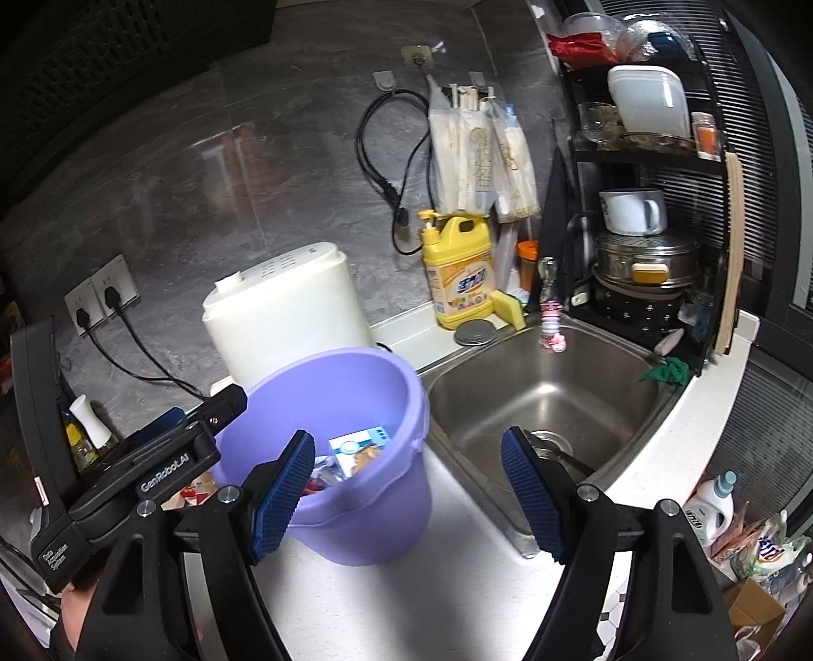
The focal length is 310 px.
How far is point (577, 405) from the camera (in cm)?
56.7
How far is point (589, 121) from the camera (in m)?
0.373
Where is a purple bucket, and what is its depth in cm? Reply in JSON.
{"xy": [368, 519], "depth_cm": 20.7}
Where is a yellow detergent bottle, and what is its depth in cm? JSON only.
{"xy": [456, 253], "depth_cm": 56.0}
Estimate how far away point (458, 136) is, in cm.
47.6
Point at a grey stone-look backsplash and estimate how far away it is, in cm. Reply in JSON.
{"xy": [235, 168], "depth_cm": 40.5}
